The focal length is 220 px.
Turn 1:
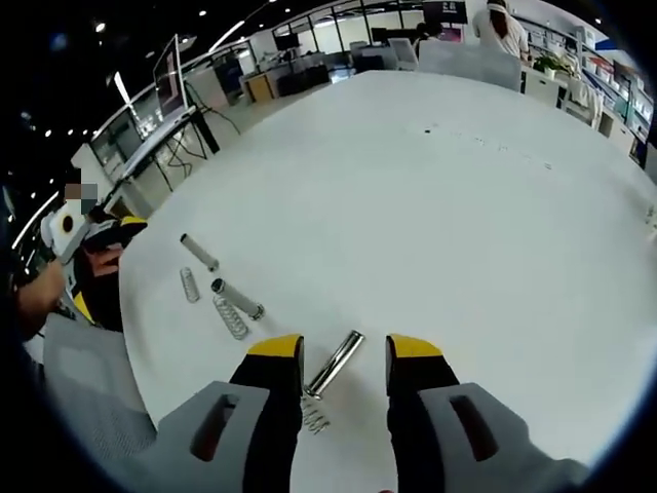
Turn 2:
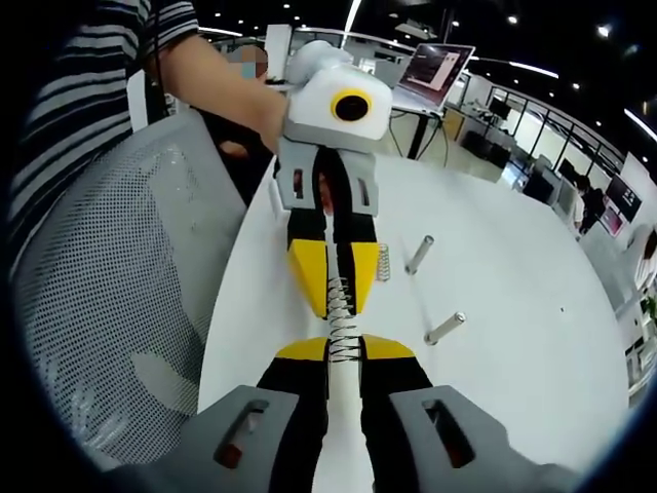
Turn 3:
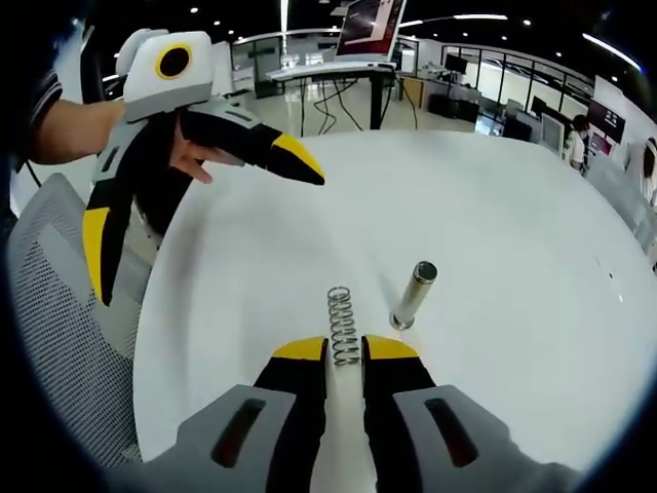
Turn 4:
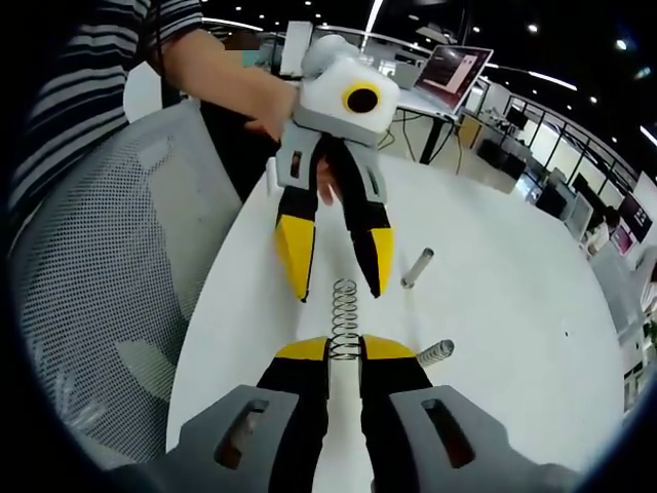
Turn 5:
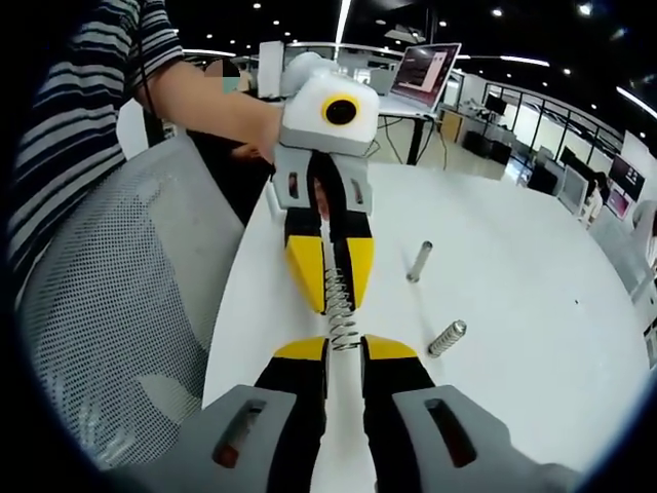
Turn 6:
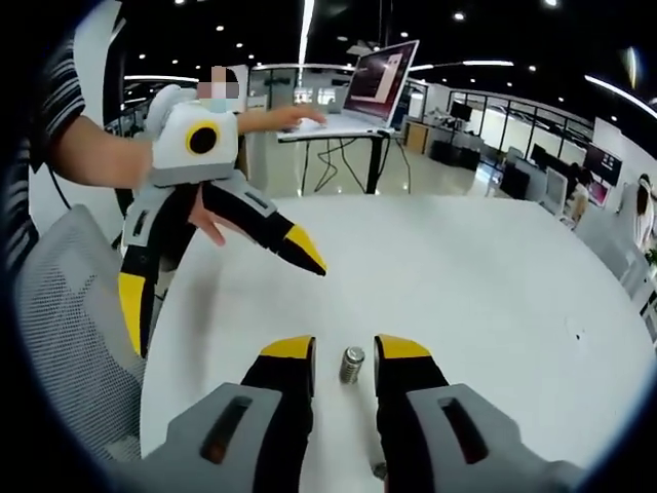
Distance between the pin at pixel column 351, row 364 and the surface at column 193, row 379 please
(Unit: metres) Approx. 0.154 meters
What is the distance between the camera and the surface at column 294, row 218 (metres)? Approx. 0.391 meters
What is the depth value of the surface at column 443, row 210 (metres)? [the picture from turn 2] Approx. 0.390 meters
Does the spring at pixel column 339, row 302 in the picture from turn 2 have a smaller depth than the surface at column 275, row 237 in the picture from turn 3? Yep
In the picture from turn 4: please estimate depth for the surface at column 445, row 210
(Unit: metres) Approx. 0.380 meters
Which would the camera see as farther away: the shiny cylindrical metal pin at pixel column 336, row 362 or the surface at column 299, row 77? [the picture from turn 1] The surface at column 299, row 77
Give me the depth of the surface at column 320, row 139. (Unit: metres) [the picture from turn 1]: Approx. 0.361 meters
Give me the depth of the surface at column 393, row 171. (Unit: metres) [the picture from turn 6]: Approx. 3.365 meters
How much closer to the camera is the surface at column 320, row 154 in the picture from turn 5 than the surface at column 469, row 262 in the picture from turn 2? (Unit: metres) 0.119 meters
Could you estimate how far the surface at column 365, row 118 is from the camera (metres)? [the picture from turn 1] Approx. 0.382 meters
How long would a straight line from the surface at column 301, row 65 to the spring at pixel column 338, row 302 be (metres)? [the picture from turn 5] Approx. 0.182 meters
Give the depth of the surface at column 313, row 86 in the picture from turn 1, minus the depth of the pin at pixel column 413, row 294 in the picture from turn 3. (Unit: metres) 3.828 meters
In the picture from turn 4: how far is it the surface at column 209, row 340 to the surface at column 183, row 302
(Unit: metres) Approx. 0.061 meters
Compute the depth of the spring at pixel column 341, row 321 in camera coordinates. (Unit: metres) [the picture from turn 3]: Approx. 0.132 meters
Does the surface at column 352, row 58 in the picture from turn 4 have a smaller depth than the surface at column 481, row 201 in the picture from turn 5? Yep
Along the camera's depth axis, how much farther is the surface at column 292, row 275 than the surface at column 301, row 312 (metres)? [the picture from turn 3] Approx. 0.022 meters
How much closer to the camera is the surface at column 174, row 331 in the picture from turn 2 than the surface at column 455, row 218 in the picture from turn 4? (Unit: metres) 0.215 meters
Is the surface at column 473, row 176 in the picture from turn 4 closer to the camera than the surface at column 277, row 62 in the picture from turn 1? Yep
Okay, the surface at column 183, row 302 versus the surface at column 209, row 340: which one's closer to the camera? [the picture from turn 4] The surface at column 209, row 340
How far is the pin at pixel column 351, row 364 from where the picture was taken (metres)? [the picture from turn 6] Approx. 0.140 meters
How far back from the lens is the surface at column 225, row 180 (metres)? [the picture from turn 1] Approx. 0.364 meters
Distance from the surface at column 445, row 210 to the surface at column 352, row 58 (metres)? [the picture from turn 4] Approx. 0.336 meters
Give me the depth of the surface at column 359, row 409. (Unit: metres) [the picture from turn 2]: Approx. 0.146 meters
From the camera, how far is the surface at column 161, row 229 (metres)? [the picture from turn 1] Approx. 0.336 meters
